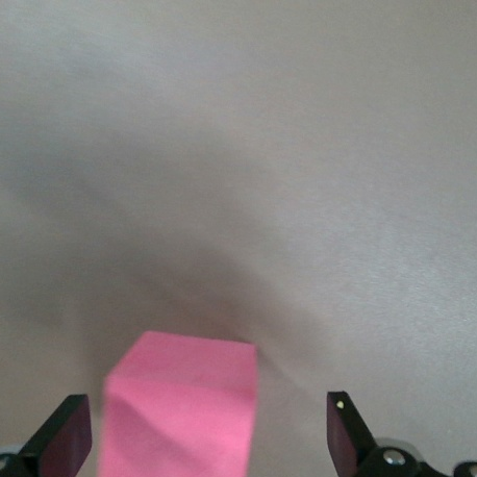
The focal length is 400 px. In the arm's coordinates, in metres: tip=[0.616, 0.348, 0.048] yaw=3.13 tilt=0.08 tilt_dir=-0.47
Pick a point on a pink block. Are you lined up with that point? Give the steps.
Pink block: pixel (181, 393)
Spot straight below the gripper: (209, 398)
Offset right in the picture ≈ -0.008 m
Offset up in the picture ≈ 0.009 m
Picture right, in the arm's axes = (cos(yaw), sin(yaw)) = (cos(3.13), sin(3.13)) = (-1.000, 0.012)
Picture up, in the arm's axes = (-sin(yaw), cos(yaw)) = (-0.012, -1.000)
Move = offset right × picture right + offset up × picture up = -0.008 × (-1.000, 0.012) + 0.009 × (-0.012, -1.000) = (0.008, -0.009) m
Target = tip + move = (0.616, 0.348) + (0.008, -0.009) = (0.624, 0.339) m
Distance to move = √(0.008² + (-0.009)²) = 0.012 m
Lined up (within 0.02 m)? 0.012 < 0.02, so yes
